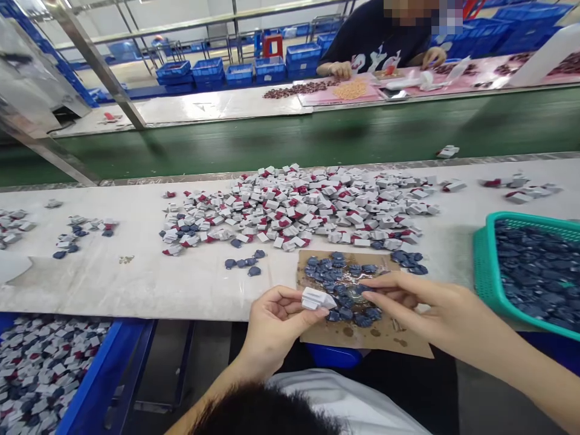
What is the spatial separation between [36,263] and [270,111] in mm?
939

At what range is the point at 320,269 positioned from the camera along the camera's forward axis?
1.104ft

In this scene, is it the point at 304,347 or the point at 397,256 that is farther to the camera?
the point at 304,347

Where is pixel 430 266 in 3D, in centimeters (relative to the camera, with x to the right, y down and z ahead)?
(22.1, 10.9, 38.6)

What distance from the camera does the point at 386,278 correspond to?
0.724ft

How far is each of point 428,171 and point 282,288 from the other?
1.627 feet

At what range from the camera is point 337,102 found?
80.4 centimetres

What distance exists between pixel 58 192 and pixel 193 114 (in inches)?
25.14

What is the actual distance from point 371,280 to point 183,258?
30.5 centimetres

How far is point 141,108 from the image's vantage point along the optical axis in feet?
2.578

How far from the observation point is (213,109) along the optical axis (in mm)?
781

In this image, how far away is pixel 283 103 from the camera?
0.801 metres

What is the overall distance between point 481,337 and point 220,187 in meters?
0.462

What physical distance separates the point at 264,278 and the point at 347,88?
102.6 cm

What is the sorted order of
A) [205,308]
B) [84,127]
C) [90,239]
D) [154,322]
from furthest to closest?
[84,127] > [154,322] > [90,239] > [205,308]

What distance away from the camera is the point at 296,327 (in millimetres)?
200

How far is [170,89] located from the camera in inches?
102.96

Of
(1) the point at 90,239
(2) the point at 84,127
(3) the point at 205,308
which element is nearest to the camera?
(3) the point at 205,308

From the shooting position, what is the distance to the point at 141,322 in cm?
39.7

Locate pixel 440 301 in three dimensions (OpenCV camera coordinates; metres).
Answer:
(0.119, 0.093, 0.195)

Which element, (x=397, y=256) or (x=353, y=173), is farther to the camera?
(x=353, y=173)

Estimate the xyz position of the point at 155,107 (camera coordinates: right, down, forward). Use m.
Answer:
(-0.639, -0.701, 0.791)

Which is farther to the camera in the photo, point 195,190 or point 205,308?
point 195,190
